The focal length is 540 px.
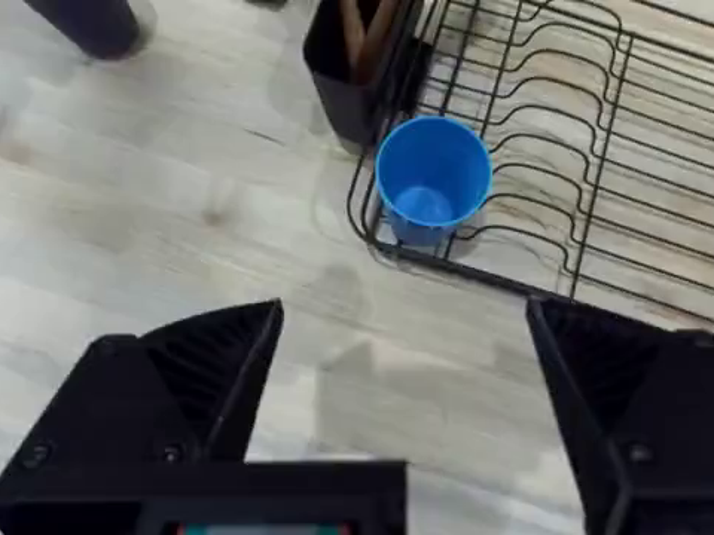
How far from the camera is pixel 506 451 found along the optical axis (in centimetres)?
43.2

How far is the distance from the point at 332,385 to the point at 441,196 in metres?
0.18

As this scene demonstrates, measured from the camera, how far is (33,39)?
0.50 m

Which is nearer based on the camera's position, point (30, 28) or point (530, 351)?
point (530, 351)

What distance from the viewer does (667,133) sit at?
0.48 metres

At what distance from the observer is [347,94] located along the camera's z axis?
363 millimetres

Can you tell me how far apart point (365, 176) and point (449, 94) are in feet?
0.36

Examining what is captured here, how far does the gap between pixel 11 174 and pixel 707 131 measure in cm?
61.9

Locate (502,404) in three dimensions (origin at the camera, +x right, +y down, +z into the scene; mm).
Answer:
(119, 113, 439)

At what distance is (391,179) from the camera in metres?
0.42

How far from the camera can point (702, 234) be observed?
0.47 metres

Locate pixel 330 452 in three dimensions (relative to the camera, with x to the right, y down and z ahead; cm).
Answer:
(-2.0, 14.6, 43.4)

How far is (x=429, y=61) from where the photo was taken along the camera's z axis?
0.48m

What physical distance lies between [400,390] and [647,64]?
38.4 centimetres

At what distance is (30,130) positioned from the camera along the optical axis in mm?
487

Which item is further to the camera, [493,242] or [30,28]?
[30,28]

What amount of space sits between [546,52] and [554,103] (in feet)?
0.17

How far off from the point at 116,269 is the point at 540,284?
354mm

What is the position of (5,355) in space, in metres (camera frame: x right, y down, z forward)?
(-0.275, 0.070, 0.450)

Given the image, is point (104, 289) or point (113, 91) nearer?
point (104, 289)

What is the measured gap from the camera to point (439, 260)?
434mm
